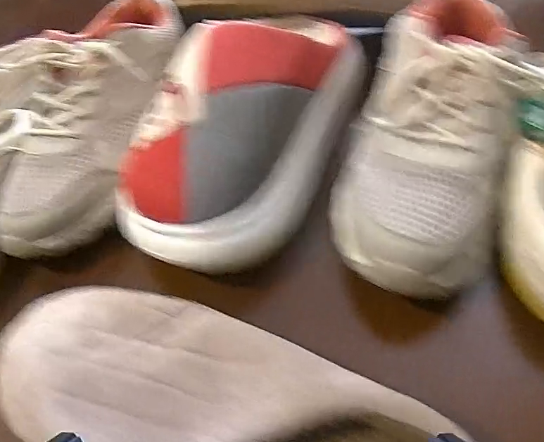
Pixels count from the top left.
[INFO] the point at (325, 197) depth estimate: 334 mm.
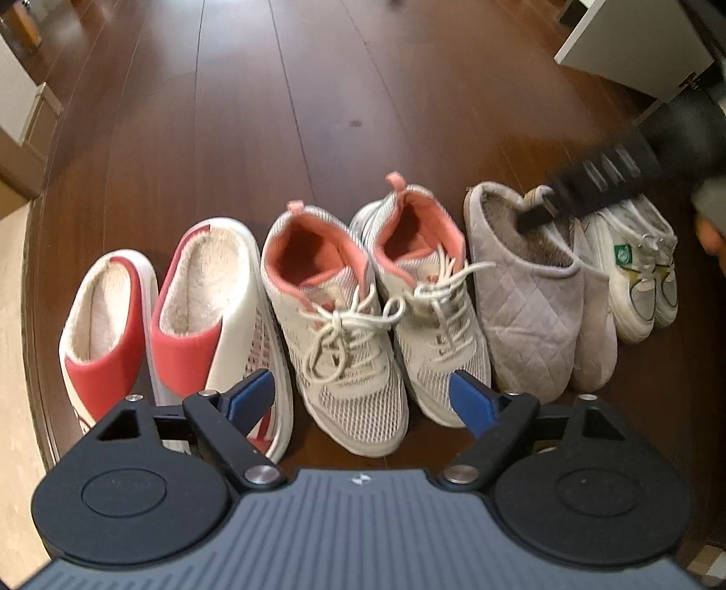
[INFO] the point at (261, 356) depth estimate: 276 mm.
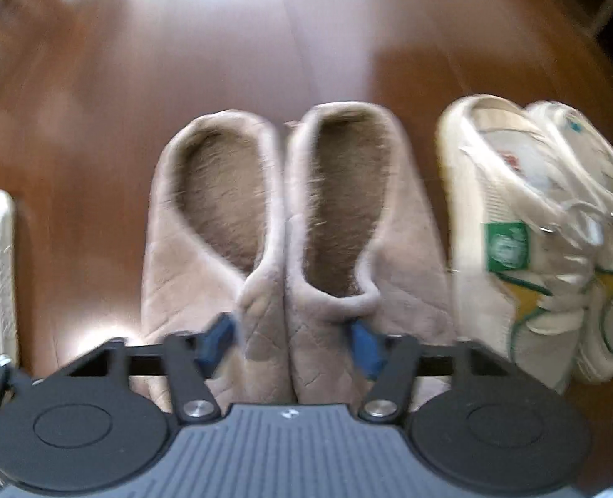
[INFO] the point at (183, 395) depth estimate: 60 mm.
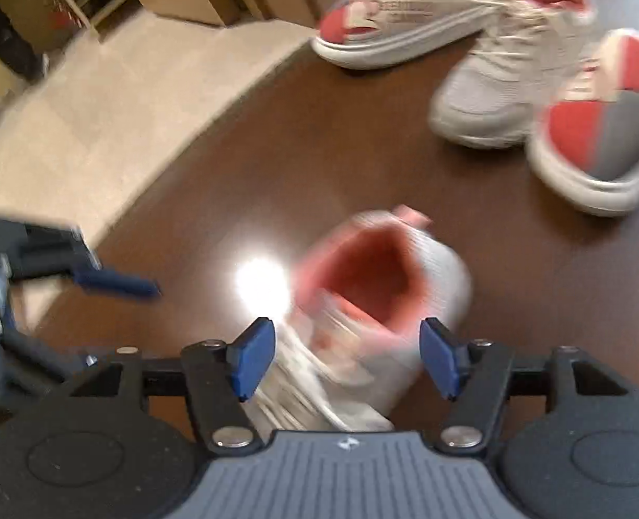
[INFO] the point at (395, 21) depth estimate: 381 mm.
